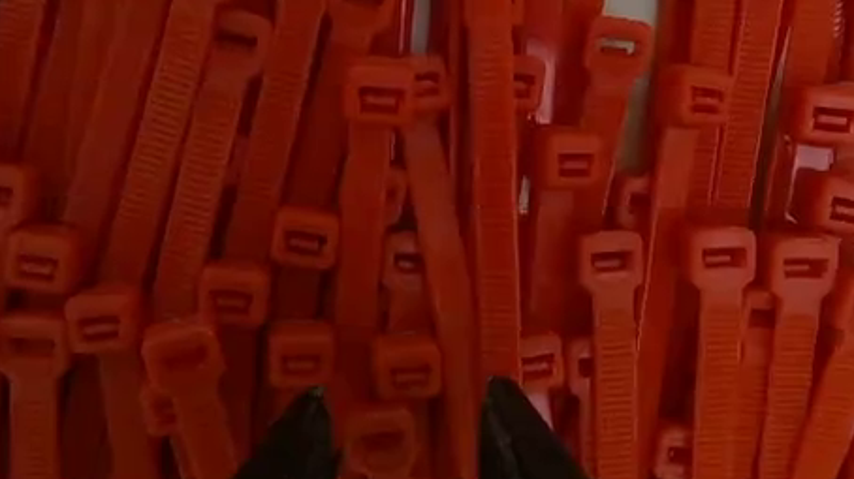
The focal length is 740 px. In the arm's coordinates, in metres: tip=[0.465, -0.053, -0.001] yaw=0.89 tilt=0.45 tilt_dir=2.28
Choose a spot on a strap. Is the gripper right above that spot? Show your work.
Strap: at (34, 348)
Where the gripper would land: (403, 405)
Error right in the picture: about -0.050 m
Error up in the picture: about 0.009 m
Picture right, in the arm's axes = (cos(yaw), sin(yaw)) = (cos(0.89), sin(0.89)) = (0.629, 0.777)
Picture up, in the arm's axes = (-sin(yaw), cos(yaw)) = (-0.777, 0.629)
Move = error right * picture right + error up * picture up = -0.050 * (0.629, 0.777) + 0.009 * (-0.777, 0.629) = (-0.038, -0.033) m
New position = tip + move = (0.465, -0.053) + (-0.038, -0.033) = (0.427, -0.086) m
Length of the move = sqrt((-0.038)^2 + (-0.033)^2) = 0.050 m
Lined up (within 0.02 m)? 0.050 >= 0.02, so no
